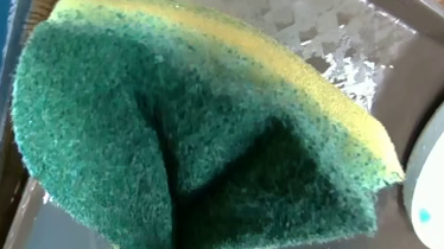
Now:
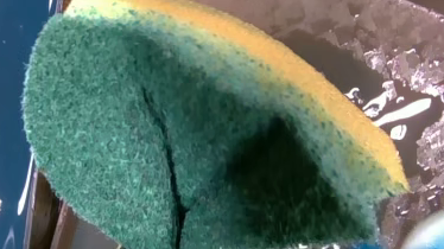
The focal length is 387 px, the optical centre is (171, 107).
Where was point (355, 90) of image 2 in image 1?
hidden
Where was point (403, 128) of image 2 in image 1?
hidden
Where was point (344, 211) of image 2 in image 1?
on the gripper
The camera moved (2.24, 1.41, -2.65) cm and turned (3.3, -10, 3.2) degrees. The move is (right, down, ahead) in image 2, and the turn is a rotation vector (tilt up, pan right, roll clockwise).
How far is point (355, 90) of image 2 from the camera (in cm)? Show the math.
Match in image 1: hidden, so can't triangulate
Estimated depth ≈ 24.1 cm
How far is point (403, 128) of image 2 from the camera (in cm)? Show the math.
Match in image 1: hidden, so can't triangulate
Estimated depth ≈ 25.3 cm
